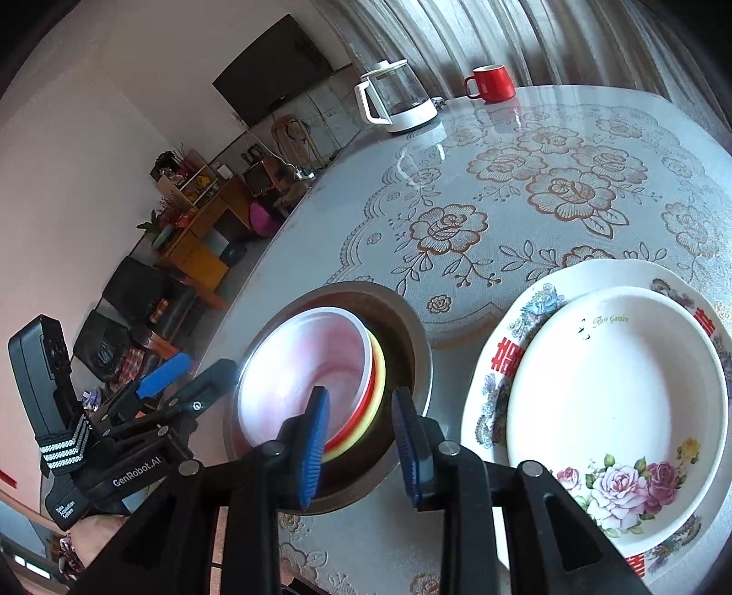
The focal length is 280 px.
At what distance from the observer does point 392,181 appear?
41.7cm

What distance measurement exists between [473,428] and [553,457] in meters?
0.054

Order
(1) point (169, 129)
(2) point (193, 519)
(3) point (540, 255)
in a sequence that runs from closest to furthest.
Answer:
(2) point (193, 519) < (3) point (540, 255) < (1) point (169, 129)

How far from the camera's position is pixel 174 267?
219.4 centimetres

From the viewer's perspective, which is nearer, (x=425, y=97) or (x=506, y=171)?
(x=506, y=171)

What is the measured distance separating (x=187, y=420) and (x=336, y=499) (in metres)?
0.091

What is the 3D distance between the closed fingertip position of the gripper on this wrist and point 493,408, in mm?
71

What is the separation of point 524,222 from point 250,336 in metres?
0.360

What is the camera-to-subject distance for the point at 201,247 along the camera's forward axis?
2374mm

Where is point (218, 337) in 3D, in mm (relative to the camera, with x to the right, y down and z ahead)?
(-226, 29, 410)

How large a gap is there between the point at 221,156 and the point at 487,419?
3233mm

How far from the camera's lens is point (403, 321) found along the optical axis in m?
0.178

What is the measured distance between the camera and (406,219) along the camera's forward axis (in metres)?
0.335

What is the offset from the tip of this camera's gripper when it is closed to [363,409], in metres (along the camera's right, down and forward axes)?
(0.001, 0.015, 0.025)

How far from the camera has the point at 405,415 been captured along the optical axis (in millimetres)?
100

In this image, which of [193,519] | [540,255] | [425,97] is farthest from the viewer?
[425,97]

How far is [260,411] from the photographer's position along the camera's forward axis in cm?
19.9

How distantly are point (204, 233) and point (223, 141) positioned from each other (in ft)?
3.228

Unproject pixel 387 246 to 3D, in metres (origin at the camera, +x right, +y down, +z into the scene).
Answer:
(0.032, -0.085, 0.321)

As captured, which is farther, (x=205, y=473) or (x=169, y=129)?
(x=169, y=129)

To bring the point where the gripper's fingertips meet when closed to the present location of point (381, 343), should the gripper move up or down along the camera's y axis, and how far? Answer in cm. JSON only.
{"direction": "up", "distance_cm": 2.0}

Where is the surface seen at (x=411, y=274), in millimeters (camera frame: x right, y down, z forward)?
(51, -45, 276)

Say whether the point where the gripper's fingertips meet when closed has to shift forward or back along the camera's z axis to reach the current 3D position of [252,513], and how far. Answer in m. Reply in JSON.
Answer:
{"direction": "back", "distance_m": 0.077}

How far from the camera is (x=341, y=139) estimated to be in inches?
75.97

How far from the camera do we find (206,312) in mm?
2575

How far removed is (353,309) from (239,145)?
9.328 ft

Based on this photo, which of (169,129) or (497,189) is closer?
(497,189)
